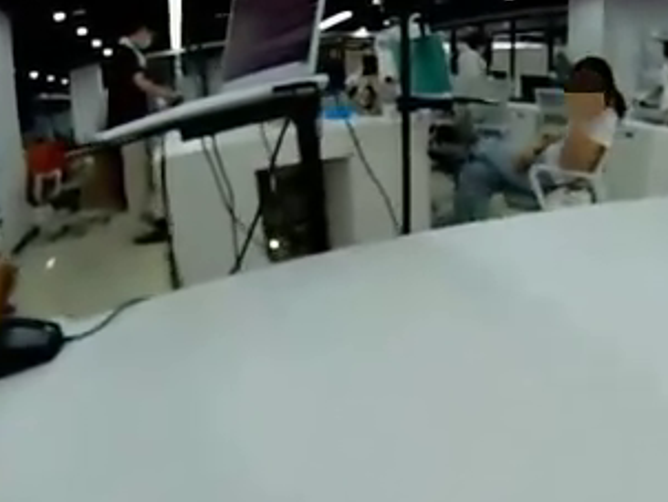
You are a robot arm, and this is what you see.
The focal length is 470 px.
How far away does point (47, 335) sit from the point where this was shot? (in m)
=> 0.34
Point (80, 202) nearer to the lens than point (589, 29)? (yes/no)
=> Yes.
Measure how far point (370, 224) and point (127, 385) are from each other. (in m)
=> 1.81
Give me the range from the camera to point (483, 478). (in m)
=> 0.19
